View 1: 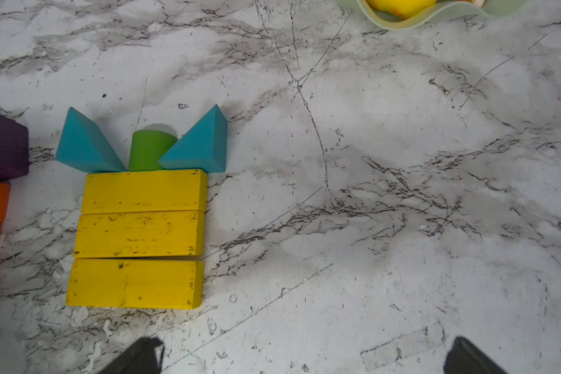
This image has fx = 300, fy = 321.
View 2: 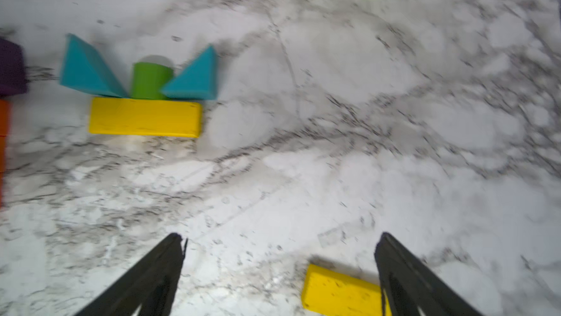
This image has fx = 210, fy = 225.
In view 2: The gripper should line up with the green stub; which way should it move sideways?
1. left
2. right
1
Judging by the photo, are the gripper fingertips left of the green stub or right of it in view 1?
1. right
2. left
1
